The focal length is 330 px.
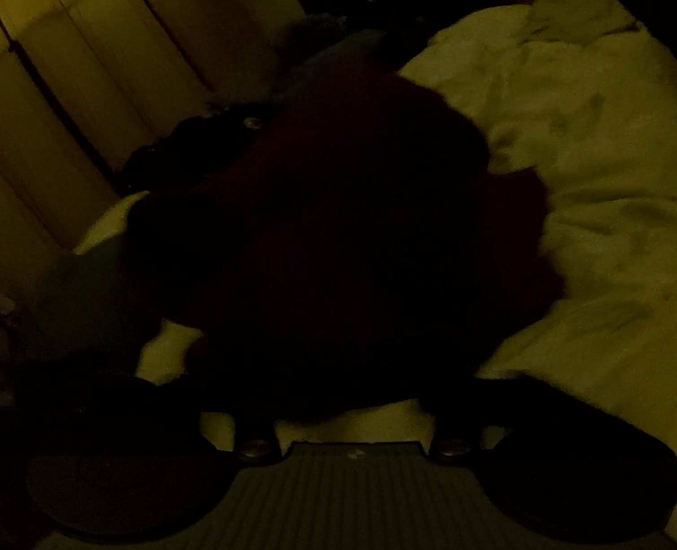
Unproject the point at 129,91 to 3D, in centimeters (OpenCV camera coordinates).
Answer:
(-103.7, -88.9, 121.1)

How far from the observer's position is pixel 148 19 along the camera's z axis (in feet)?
3.767

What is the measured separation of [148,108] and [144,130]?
0.120 metres

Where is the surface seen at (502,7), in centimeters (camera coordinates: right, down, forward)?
(40.5, -67.8, 55.8)

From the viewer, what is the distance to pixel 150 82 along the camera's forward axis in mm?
1276

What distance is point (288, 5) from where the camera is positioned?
70.98 inches

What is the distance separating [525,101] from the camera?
0.302 metres

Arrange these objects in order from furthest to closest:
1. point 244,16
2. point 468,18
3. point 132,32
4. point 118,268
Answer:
point 244,16 > point 132,32 > point 468,18 > point 118,268

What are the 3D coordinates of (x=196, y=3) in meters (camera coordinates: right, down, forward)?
(-0.851, -1.564, 1.318)

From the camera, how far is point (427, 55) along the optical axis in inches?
20.75

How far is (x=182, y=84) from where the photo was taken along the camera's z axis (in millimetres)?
1408

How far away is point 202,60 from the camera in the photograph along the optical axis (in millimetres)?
1455

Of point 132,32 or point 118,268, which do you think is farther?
point 132,32

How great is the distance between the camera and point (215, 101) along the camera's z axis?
628 mm

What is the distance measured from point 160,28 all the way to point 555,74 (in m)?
1.870

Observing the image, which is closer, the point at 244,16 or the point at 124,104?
the point at 124,104

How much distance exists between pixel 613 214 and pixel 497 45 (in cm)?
49.1

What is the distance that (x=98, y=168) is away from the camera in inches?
46.90

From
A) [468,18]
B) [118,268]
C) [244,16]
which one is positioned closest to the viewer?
[118,268]

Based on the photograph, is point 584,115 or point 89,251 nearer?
point 584,115

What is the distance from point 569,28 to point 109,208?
174.7cm

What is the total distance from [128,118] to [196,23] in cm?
70.8

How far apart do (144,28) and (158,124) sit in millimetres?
584
